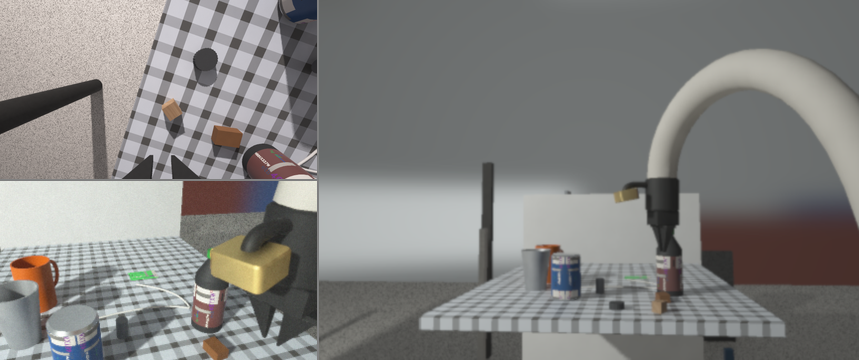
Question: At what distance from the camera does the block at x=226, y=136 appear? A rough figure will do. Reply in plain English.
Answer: Estimated at 23 cm.

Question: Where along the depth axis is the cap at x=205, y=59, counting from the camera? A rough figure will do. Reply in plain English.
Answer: Around 21 cm.

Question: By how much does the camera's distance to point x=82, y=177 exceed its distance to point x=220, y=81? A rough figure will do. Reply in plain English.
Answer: Close to 92 cm.

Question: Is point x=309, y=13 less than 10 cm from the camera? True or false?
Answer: False

